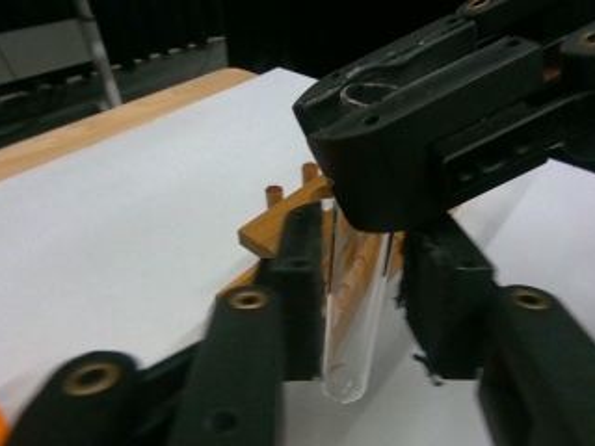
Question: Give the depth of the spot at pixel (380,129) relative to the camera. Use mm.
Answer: 67

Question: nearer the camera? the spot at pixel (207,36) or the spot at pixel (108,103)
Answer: spot at pixel (108,103)

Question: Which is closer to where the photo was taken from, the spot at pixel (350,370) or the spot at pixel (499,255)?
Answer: spot at pixel (350,370)

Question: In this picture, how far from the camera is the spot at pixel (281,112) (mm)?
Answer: 449

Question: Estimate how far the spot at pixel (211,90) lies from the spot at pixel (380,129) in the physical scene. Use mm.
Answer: 517

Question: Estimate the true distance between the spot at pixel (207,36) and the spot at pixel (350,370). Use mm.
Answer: 2578

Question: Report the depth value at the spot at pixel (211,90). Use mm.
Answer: 542

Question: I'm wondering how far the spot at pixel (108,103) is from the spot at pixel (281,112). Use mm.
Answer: 1486

